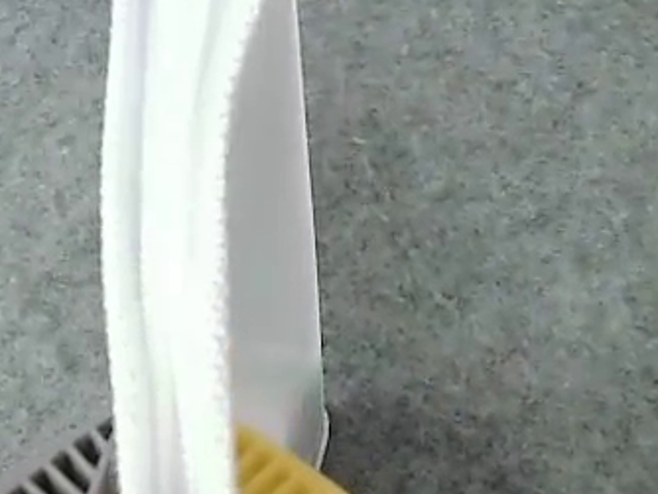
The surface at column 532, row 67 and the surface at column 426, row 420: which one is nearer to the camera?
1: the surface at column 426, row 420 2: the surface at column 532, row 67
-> 1
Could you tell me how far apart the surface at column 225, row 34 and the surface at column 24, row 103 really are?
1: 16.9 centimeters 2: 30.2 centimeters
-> 2
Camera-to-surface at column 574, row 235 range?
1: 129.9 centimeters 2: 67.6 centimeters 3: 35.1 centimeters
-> 3
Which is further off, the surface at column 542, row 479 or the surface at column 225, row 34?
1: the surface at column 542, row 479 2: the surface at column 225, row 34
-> 1
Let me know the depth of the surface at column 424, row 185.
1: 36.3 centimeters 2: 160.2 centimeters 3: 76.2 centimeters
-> 1
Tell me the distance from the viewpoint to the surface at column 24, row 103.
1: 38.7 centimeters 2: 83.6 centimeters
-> 1
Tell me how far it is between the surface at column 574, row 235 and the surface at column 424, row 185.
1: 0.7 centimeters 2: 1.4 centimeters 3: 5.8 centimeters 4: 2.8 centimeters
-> 3
